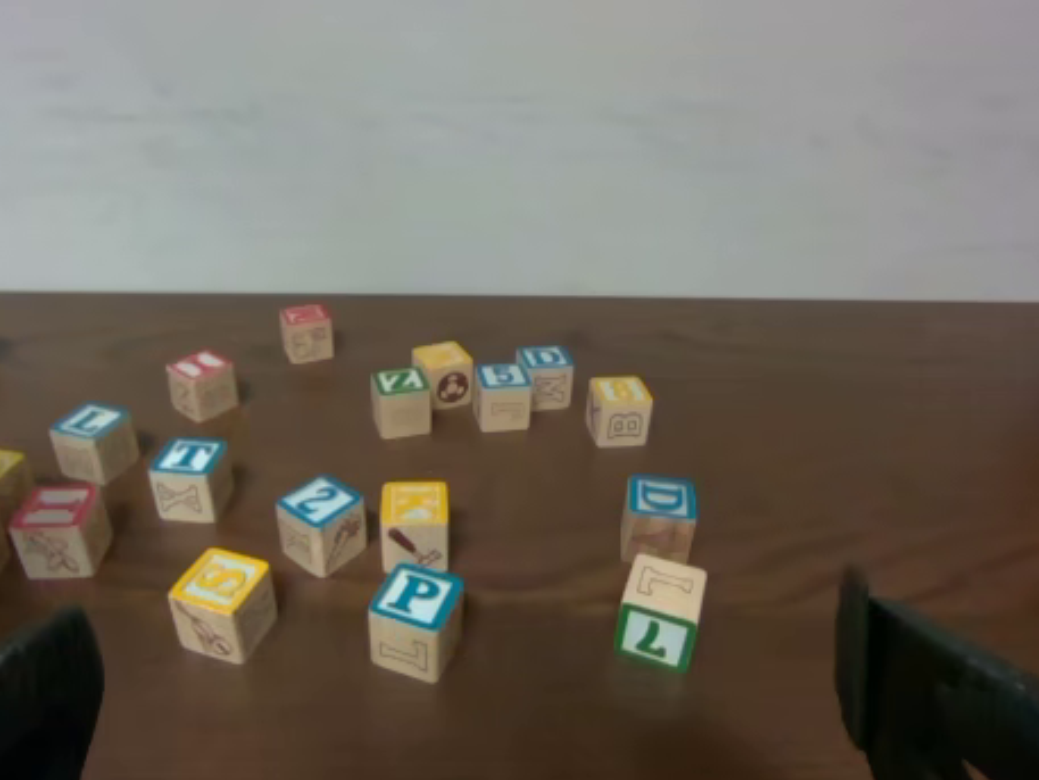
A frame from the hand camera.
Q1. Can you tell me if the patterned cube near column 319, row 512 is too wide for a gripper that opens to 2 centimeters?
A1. Yep.

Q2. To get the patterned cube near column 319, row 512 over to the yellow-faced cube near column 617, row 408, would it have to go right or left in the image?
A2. Right.

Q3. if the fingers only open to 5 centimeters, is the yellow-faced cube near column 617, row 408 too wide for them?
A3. Nope.

